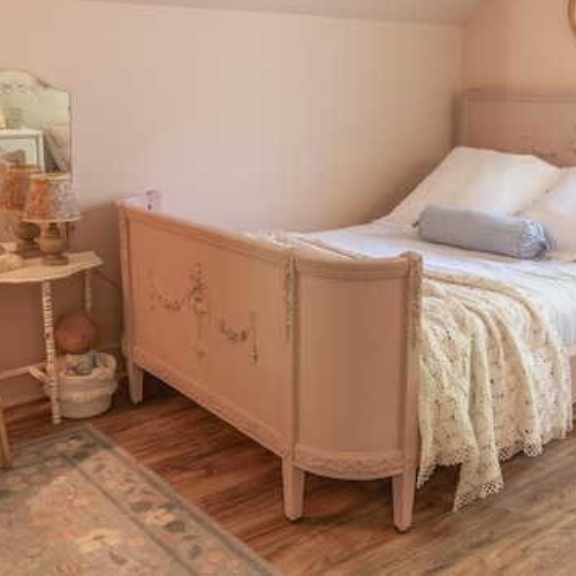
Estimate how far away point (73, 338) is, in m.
3.12
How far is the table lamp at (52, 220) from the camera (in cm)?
289.5
